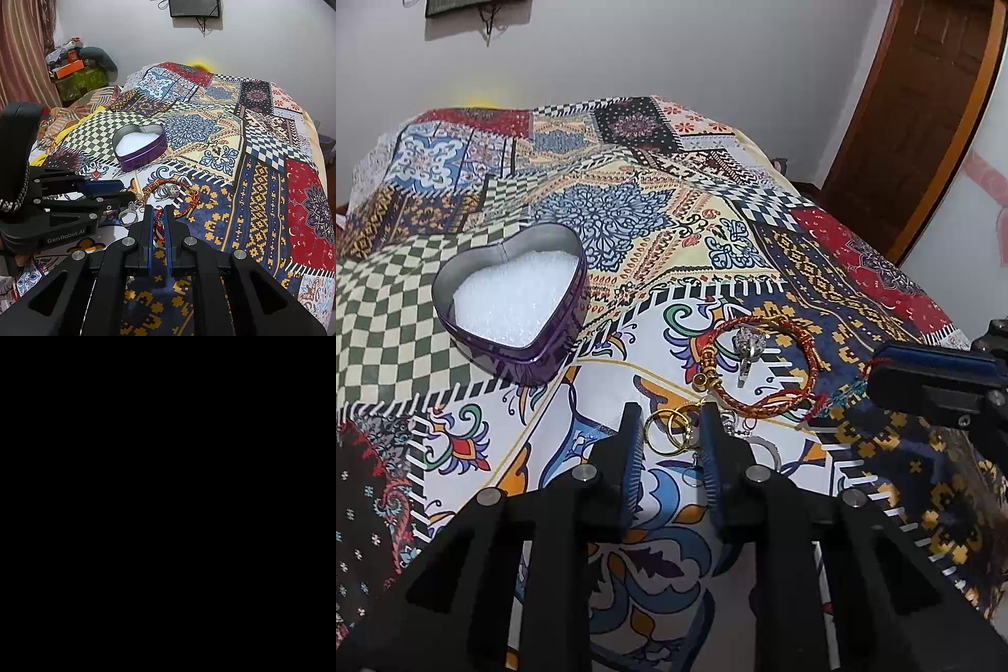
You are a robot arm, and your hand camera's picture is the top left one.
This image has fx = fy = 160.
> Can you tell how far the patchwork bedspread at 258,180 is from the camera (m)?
It's 0.213 metres away.
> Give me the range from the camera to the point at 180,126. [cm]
Approximately 32.3 centimetres.
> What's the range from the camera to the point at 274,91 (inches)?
It's about 20.0 inches away.
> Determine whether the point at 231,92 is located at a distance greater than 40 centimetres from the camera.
Yes
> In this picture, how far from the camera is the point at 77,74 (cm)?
It's roughly 116.2 centimetres from the lens.
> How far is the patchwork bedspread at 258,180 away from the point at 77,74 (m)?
It comes to 1.656 metres.
